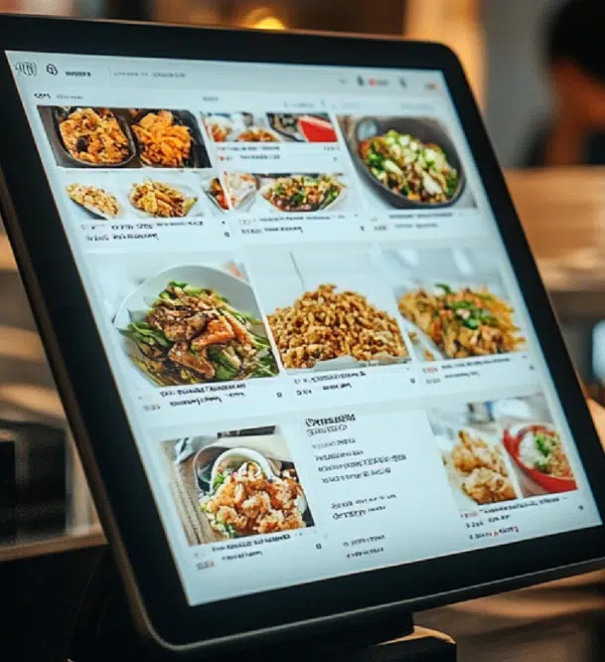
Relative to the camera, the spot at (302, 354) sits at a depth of 37.7 inches.
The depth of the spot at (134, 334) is 35.9 inches.
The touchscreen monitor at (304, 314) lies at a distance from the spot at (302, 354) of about 0.9 inches.
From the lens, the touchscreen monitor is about 38.2 inches away.
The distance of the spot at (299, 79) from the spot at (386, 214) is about 3.5 inches.
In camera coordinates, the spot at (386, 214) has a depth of 40.4 inches.
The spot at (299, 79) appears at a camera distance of 40.4 inches.
